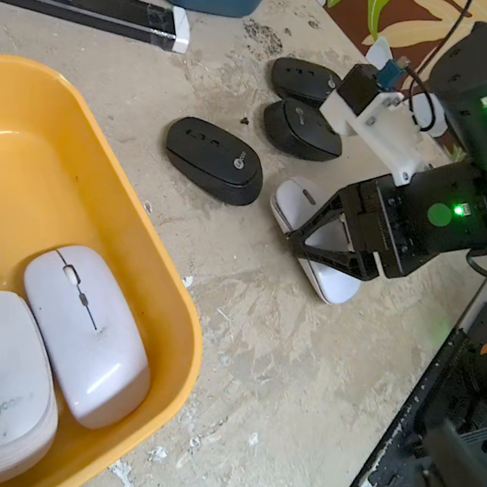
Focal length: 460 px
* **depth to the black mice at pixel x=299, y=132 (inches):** 18.3
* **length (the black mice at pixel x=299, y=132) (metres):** 0.092
